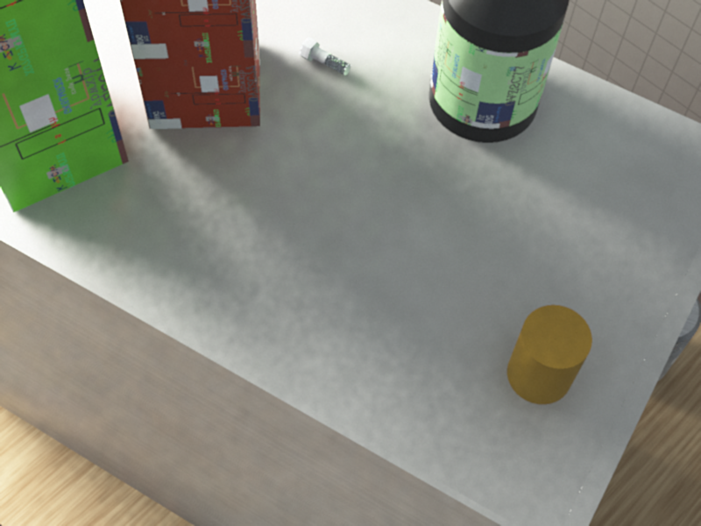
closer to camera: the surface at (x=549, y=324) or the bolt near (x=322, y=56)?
the surface at (x=549, y=324)
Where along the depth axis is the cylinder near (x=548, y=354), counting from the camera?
51.4 cm
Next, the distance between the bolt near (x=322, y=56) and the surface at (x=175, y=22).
12.5 cm
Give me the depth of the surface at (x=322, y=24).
67.8 cm
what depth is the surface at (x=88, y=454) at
98.2 cm
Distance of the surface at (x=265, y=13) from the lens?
68.2 cm
